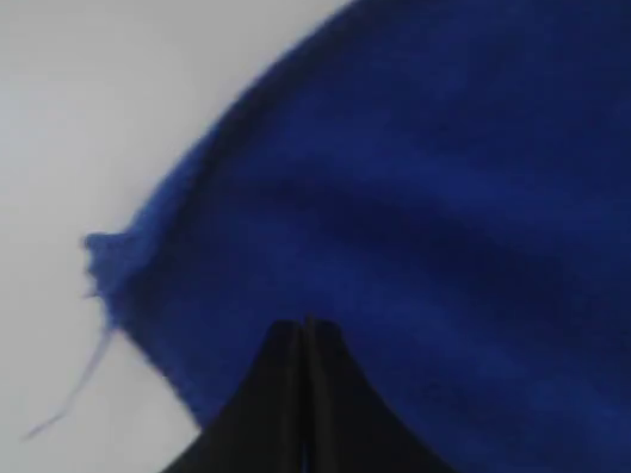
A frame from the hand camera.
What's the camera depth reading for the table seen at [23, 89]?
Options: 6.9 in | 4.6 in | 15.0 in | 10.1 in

6.9 in

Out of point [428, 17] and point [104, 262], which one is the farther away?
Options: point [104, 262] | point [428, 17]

point [104, 262]

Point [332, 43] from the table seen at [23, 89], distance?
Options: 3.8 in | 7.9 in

3.8 in

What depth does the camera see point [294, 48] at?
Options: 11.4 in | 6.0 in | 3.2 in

6.0 in

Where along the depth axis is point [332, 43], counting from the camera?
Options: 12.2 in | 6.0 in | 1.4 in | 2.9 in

6.0 in

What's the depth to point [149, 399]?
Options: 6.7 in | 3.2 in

6.7 in

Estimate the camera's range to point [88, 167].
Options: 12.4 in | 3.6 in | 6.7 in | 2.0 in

6.7 in

